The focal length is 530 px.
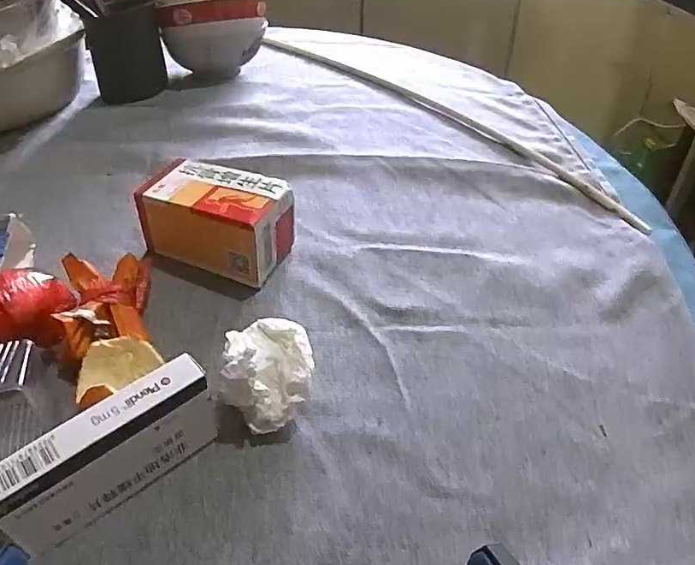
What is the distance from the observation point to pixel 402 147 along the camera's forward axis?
443 mm

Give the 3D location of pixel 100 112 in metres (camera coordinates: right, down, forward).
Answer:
(-0.239, -0.185, 0.478)

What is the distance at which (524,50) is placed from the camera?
1.340m

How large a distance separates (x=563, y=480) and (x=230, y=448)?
0.164 meters

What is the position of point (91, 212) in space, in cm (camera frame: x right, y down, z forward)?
(-18.2, -5.7, 34.9)

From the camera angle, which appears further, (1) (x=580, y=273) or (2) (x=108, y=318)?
(1) (x=580, y=273)

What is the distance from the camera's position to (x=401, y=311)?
300 millimetres

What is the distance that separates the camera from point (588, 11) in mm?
1214

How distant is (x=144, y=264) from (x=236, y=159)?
0.142 m

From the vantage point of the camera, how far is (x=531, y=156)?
1.509ft

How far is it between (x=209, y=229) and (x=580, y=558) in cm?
25.4

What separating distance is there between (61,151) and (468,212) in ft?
1.140

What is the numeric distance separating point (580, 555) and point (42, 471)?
0.233 meters

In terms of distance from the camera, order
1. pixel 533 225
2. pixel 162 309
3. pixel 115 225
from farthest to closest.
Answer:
pixel 533 225 → pixel 115 225 → pixel 162 309

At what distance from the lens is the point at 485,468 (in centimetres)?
23.2

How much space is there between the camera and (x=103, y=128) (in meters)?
0.447

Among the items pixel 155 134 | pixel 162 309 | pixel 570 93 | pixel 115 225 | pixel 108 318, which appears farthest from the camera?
pixel 570 93

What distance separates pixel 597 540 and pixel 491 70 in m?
1.442

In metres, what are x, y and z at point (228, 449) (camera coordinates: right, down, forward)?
(-0.053, 0.075, 0.226)

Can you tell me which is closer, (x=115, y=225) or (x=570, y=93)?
(x=115, y=225)

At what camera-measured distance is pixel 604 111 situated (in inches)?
54.34

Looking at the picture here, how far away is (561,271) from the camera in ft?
1.133

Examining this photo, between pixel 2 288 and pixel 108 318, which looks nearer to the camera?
pixel 2 288
